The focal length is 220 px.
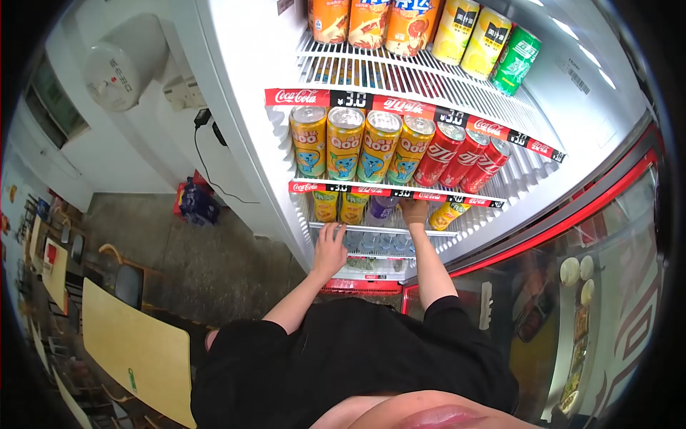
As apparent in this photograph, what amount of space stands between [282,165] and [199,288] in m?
1.667

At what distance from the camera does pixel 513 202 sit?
15.71 inches

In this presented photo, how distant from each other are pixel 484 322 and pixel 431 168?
465mm

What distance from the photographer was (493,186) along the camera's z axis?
440 mm

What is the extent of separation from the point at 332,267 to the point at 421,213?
0.947ft

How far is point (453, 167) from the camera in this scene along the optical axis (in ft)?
1.235

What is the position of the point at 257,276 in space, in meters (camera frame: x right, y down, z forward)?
(-0.581, 0.483, 1.508)

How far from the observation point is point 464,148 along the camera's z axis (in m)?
0.322

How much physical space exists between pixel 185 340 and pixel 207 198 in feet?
3.544

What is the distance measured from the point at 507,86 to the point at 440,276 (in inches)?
17.31

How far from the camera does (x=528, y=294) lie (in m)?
1.083

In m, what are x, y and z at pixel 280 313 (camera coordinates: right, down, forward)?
(-0.126, 0.232, 0.450)

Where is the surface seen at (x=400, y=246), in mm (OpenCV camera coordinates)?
(266, 144, 883)

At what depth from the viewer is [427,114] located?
0.230 m

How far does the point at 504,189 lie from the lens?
43.3 centimetres

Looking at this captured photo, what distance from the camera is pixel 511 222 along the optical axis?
0.419 m

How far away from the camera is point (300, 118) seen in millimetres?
304

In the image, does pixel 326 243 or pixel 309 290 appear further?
pixel 326 243

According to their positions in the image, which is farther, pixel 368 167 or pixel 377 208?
pixel 377 208

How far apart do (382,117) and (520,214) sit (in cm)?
40.8
